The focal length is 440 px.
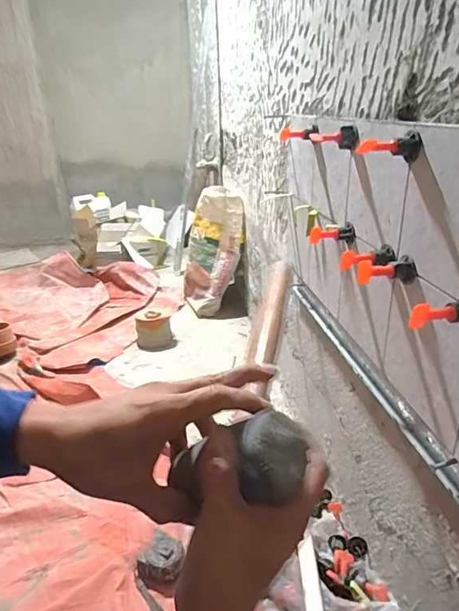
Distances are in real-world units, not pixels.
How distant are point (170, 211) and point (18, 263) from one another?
79.6cm

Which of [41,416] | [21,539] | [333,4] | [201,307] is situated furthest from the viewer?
[201,307]

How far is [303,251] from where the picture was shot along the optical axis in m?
0.829

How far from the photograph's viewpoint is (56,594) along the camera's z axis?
0.710m

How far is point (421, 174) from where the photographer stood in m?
0.445

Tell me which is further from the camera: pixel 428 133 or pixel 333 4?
pixel 333 4

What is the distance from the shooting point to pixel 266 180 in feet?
3.850

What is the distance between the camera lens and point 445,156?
0.400 metres

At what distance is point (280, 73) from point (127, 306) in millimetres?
1062

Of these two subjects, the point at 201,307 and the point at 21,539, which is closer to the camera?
the point at 21,539

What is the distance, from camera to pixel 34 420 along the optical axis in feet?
0.983

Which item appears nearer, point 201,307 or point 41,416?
point 41,416

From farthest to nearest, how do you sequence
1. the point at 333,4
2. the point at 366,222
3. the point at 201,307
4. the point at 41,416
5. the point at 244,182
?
the point at 201,307
the point at 244,182
the point at 333,4
the point at 366,222
the point at 41,416

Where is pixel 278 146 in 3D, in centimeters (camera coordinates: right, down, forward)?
(11.3, -37.2, 103.4)

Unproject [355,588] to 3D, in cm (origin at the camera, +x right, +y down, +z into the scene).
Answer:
(18.6, 42.0, 65.9)

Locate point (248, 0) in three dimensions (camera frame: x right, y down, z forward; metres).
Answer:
(0.049, -0.786, 1.139)

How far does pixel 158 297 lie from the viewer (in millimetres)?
1783

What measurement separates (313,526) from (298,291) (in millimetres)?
445

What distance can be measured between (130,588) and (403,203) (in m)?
0.692

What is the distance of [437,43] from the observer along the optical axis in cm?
43.6

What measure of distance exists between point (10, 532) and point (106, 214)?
1.816m

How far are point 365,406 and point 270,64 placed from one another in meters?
0.799

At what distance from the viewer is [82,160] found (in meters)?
2.433
